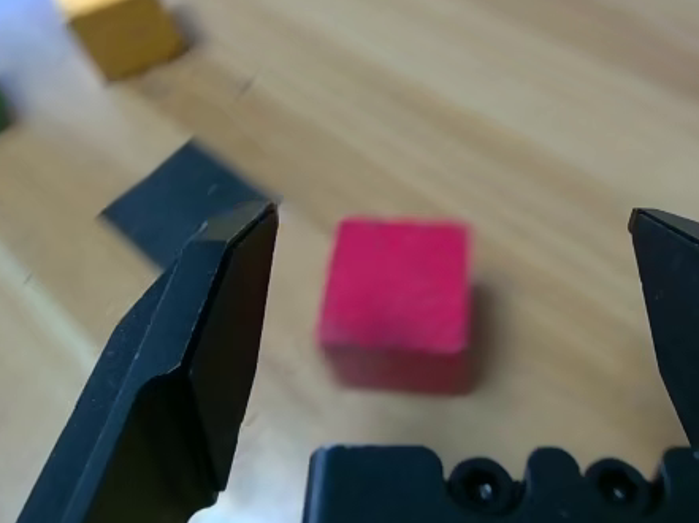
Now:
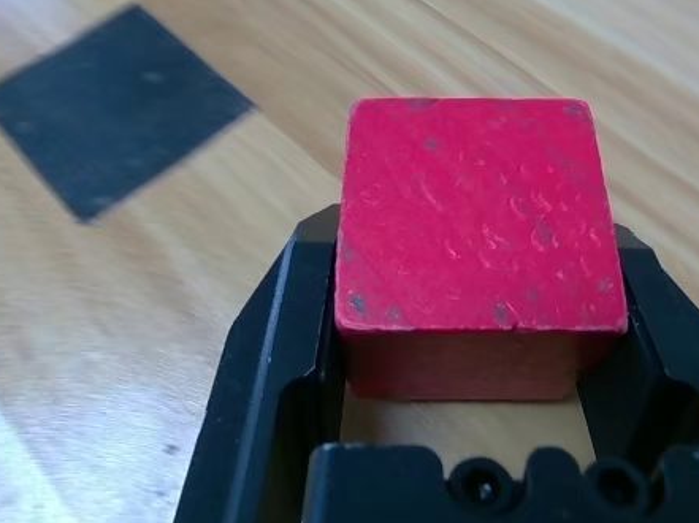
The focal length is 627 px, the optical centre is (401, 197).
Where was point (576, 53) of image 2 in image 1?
[488, 138]
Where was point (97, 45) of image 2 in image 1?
[172, 171]
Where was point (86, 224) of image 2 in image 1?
hidden
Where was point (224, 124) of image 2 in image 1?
hidden
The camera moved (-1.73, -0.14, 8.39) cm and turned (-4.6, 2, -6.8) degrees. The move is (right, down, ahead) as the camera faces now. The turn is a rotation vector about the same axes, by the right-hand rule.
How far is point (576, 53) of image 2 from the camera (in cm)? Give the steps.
In image 1: (488, 138)
Lens distortion: small
With the camera's turn undone = (488, 138) rotated by (4.6, -2, 6.8) degrees = (476, 97)
Parallax in x = 476 - 576 = -100 px
Pixels from centre = 476 - 401 = 75 px
Depth = (focal length · move right - pixels from centre · move ahead) / parallax = (627 · (-1.73) - 75 · 8.39) / (-100) = (-1084.71 - 629.25) / (-100) = -1713.96 / (-100) = 17.1 cm
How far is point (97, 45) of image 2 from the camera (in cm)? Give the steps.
In image 1: (172, 171)
Lens distortion: small
With the camera's turn undone = (172, 171) rotated by (4.6, -2, 6.8) degrees = (153, 91)
Parallax in x = 153 - 97 = 56 px
Pixels from centre = 153 - 401 = -248 px
Depth = (focal length · move right - pixels from centre · move ahead) / parallax = (627 · (-1.73) - (-248) · 8.39) / 56 = (-1084.71 - (-2080.72)) / 56 = 996.01 / 56 = 17.8 cm
